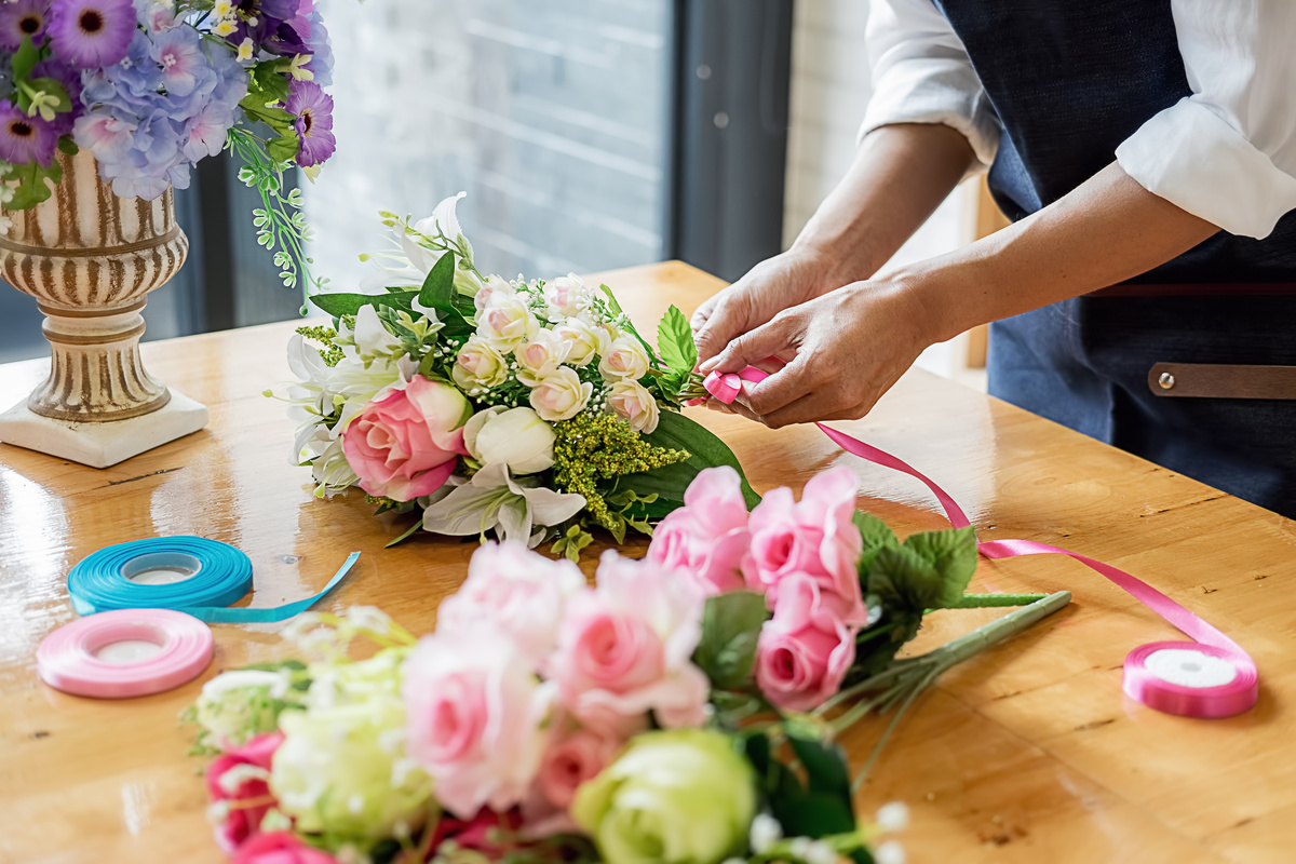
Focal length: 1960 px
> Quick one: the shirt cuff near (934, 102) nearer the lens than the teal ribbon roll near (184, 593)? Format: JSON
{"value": false}
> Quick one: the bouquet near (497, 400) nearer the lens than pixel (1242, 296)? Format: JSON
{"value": true}
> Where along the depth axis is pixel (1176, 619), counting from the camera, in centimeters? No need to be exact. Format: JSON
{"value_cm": 126}
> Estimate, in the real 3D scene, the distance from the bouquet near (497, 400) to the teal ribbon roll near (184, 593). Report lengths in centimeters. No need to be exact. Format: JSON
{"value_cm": 24}
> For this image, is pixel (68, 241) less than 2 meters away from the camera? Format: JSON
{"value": true}
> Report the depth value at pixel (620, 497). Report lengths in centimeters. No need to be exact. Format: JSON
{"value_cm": 134}
